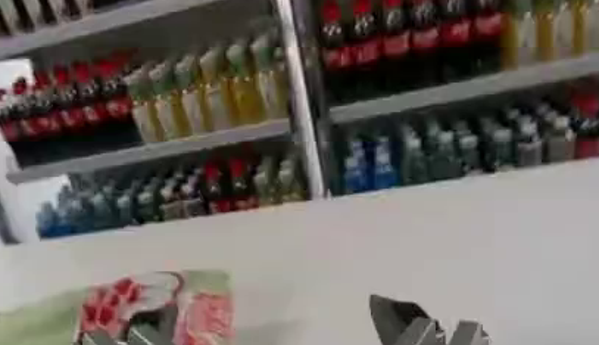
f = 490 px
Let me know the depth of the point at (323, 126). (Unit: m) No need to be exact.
1.25 metres
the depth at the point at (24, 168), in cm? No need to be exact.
141 centimetres
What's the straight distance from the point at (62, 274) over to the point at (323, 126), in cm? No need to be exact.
81 centimetres
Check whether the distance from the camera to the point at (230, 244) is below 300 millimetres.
no
